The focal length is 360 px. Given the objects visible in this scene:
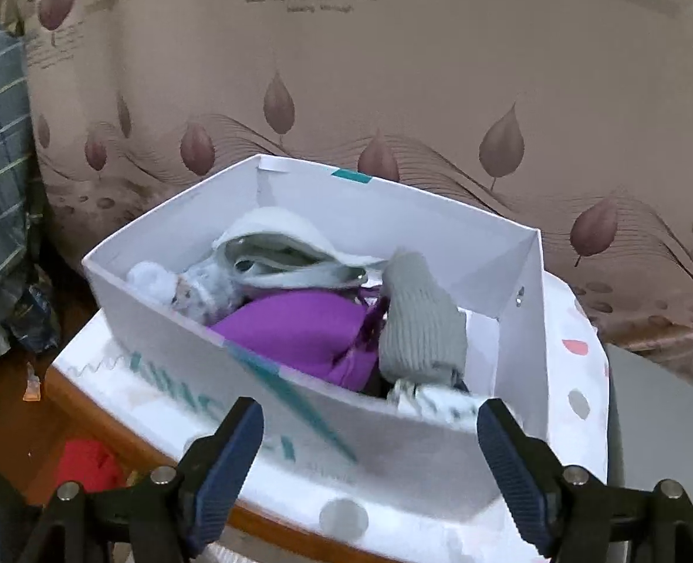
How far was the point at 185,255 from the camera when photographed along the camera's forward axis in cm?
29.6

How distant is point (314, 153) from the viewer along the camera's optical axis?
470 millimetres

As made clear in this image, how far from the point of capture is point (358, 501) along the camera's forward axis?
0.659 ft

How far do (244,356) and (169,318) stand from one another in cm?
4.9

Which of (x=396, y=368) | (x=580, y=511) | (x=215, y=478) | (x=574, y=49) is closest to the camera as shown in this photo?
(x=580, y=511)

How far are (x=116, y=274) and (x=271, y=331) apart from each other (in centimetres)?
13.0

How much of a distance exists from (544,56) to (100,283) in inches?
17.31

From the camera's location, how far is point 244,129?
0.482 metres

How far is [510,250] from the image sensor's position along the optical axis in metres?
0.305

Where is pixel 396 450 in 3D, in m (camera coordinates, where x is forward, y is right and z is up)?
(0.153, 0.023, -0.078)

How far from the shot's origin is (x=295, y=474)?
0.213 m

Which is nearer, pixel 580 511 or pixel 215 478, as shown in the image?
pixel 580 511

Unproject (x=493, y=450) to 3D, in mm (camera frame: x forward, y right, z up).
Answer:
(90, 42, -49)

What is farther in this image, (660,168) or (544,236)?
(544,236)

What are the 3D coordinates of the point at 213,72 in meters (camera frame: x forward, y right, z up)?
(0.423, -0.191, 0.297)

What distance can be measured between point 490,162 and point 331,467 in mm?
365

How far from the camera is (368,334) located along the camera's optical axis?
0.214 meters

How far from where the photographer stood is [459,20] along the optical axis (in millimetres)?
293

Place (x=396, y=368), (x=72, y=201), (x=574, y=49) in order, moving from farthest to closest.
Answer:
1. (x=72, y=201)
2. (x=574, y=49)
3. (x=396, y=368)

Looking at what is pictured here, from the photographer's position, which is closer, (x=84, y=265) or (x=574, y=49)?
(x=84, y=265)

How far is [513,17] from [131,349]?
18.08 inches

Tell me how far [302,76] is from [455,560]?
1.668 feet

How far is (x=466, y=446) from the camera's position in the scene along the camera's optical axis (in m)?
0.136
